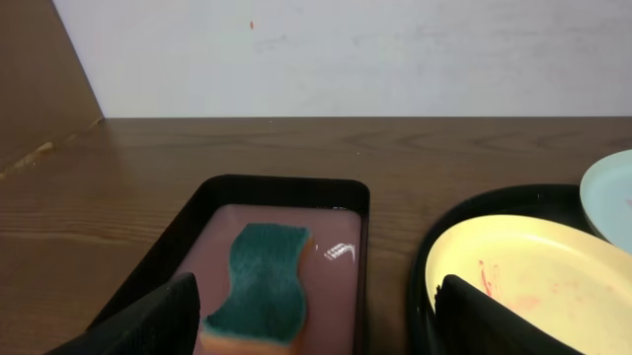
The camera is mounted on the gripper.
- How much left-right adjustment before the fingers are lined up with the sponge?
- 0.044 meters left
- The sponge - up or down from the tool axis in the wrist image?
- down
- How far the fingers are from the plate at pixel [551, 271]?
- 0.277 meters
- Along the approach axis, how far is the sponge ahead of the jaws?
- 0.086 meters
